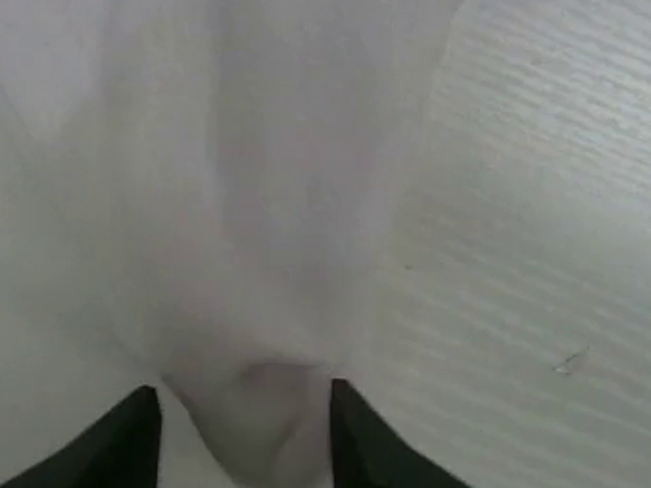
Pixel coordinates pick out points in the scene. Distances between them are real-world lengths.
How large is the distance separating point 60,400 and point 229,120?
0.083 meters

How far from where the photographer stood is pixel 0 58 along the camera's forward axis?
0.184m

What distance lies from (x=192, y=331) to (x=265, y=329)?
18 mm

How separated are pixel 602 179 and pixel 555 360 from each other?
0.135 feet

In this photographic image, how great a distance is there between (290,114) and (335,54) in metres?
0.017

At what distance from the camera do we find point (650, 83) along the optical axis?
6.69 inches

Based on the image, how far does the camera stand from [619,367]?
17.3cm

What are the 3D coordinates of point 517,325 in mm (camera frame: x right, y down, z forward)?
(43, 19, 175)

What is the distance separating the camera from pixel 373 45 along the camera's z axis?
17.5cm

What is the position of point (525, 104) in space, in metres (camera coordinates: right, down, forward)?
(0.044, -0.030, 0.173)

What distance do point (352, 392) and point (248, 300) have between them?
0.047 m

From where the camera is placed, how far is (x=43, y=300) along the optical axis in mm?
186

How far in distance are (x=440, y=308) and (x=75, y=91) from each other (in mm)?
102

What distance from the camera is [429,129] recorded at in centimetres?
17.5

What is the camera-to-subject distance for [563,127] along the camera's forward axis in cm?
17.2

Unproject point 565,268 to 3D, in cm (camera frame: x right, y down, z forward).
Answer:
(5.3, 0.6, 17.3)

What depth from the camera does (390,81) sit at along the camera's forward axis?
175 mm

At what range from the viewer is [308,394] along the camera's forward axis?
17.9cm
